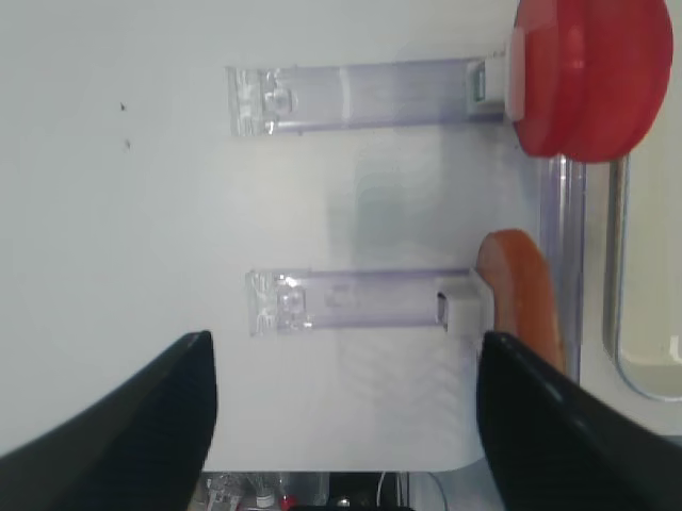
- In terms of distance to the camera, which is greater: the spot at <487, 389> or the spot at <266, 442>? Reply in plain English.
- The spot at <266, 442> is further.
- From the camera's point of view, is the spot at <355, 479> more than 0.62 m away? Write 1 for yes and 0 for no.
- 0
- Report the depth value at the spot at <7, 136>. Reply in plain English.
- I'd say 0.300 m.
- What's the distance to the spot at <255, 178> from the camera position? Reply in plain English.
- Approximately 0.295 m.
